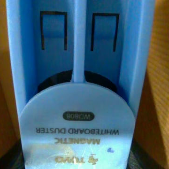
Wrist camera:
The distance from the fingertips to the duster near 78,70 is 5cm.
